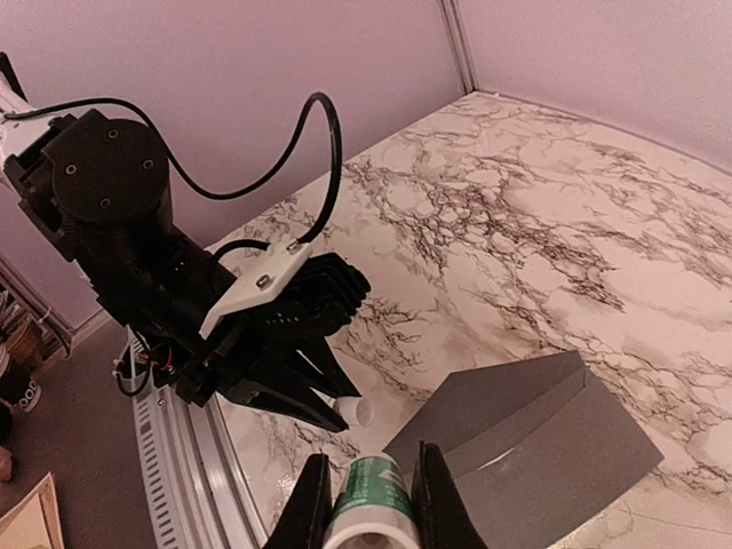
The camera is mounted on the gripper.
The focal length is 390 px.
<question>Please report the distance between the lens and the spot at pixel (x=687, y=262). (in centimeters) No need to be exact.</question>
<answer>Approximately 32 centimetres.</answer>
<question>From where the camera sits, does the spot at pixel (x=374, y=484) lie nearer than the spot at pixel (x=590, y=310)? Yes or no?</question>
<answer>yes</answer>
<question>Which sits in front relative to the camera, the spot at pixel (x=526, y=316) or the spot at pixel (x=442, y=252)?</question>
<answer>Going with the spot at pixel (x=526, y=316).</answer>
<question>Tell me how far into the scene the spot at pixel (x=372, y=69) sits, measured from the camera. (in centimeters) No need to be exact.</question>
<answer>72 centimetres or so.</answer>
